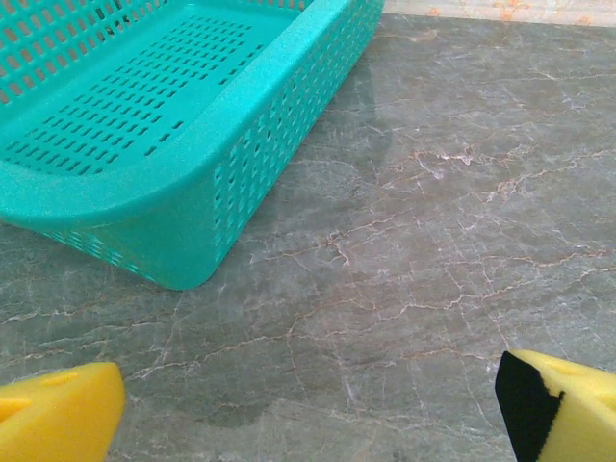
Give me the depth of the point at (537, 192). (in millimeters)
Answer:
222
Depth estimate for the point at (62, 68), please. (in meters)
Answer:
0.285
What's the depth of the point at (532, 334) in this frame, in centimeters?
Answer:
16.8
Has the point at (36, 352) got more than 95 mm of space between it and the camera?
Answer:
Yes
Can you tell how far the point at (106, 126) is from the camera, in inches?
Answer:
10.2
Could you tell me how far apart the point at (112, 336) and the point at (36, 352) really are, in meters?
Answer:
0.033
